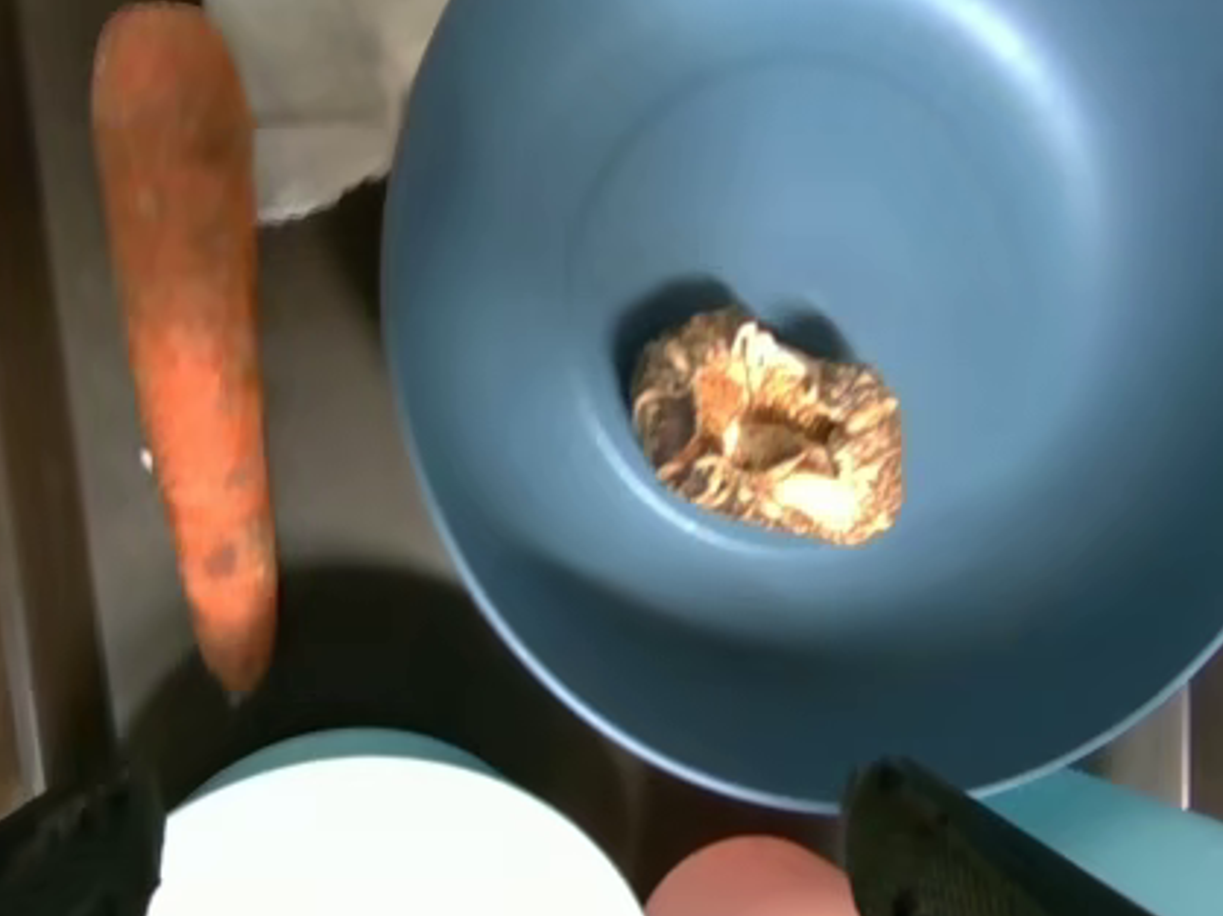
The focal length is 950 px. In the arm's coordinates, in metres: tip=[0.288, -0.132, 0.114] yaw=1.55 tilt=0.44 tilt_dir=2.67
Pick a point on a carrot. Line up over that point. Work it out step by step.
Carrot: pixel (168, 89)
Going straight down, the gripper lands at: (400, 585)
Offset right in the picture ≈ -0.043 m
Offset up in the picture ≈ 0.095 m
Picture right, in the arm's axes = (cos(yaw), sin(yaw)) = (cos(1.55), sin(1.55)) = (0.021, 1.000)
Picture up, in the arm's axes = (-sin(yaw), cos(yaw)) = (-1.000, 0.021)
Move = offset right × picture right + offset up × picture up = -0.043 × (0.021, 1.000) + 0.095 × (-1.000, 0.021) = (-0.096, -0.041) m
Goal = tip + move = (0.288, -0.132) + (-0.096, -0.041) = (0.192, -0.173) m
Distance to move = √((-0.096)² + (-0.041)²) = 0.104 m
Lined up before moving (within 0.02 m)? 0.104 ≥ 0.02, so no
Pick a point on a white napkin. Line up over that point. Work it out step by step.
White napkin: pixel (323, 10)
Going straight down, the gripper lands at: (400, 585)
Offset right in the picture ≈ -0.016 m
Offset up in the picture ≈ 0.122 m
Picture right, in the arm's axes = (cos(yaw), sin(yaw)) = (cos(1.55), sin(1.55)) = (0.021, 1.000)
Picture up, in the arm's axes = (-sin(yaw), cos(yaw)) = (-1.000, 0.021)
Move = offset right × picture right + offset up × picture up = -0.016 × (0.021, 1.000) + 0.122 × (-1.000, 0.021) = (-0.122, -0.013) m
Goal = tip + move = (0.288, -0.132) + (-0.122, -0.013) = (0.166, -0.145) m
Distance to move = √((-0.122)² + (-0.013)²) = 0.123 m
Lined up before moving (within 0.02 m)? 0.123 ≥ 0.02, so no
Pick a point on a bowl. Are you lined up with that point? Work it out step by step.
Bowl: pixel (987, 156)
Going straight down, the gripper lands at: (400, 585)
Offset right in the picture ≈ 0.140 m
Offset up in the picture ≈ 0.100 m
Picture right, in the arm's axes = (cos(yaw), sin(yaw)) = (cos(1.55), sin(1.55)) = (0.021, 1.000)
Picture up, in the arm's axes = (-sin(yaw), cos(yaw)) = (-1.000, 0.021)
Move = offset right × picture right + offset up × picture up = 0.140 × (0.021, 1.000) + 0.100 × (-1.000, 0.021) = (-0.097, 0.142) m
Goal = tip + move = (0.288, -0.132) + (-0.097, 0.142) = (0.191, 0.010) m
Distance to move = √((-0.097)² + 0.142²) = 0.172 m
Lined up (within 0.02 m)? 0.172 ≥ 0.02, so no
